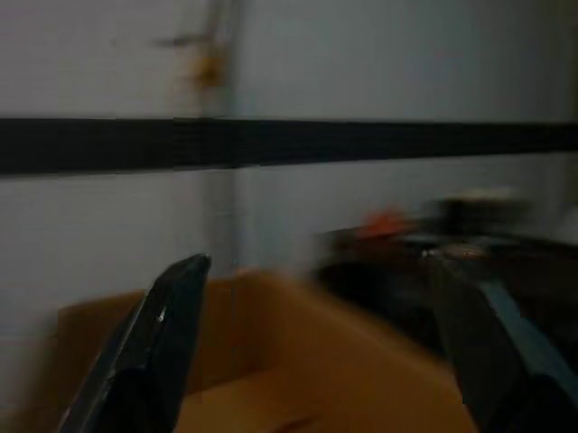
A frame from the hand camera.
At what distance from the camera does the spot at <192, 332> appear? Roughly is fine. 9 cm
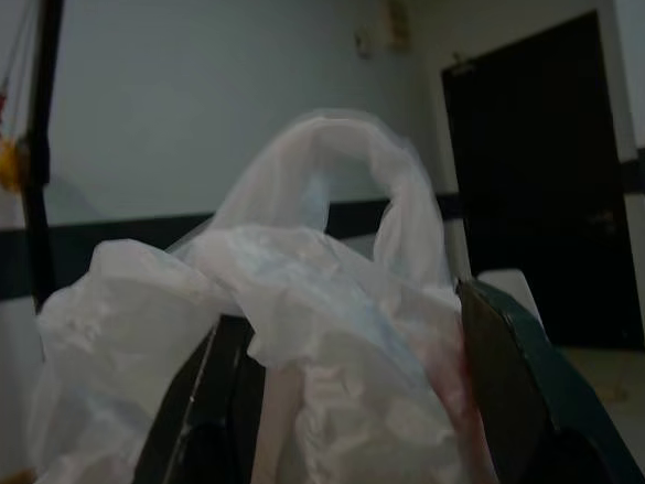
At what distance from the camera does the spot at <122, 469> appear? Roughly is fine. 10 cm
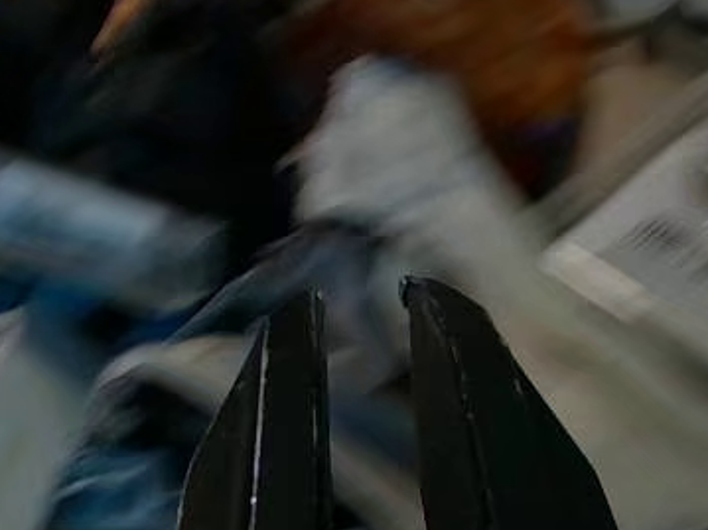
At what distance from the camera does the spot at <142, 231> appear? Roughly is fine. 16 cm
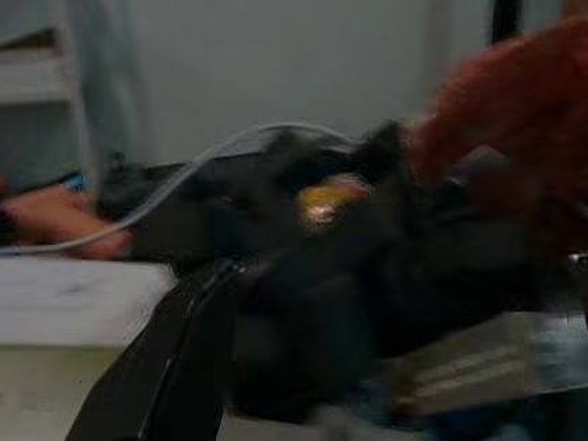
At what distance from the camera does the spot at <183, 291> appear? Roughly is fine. 10 cm
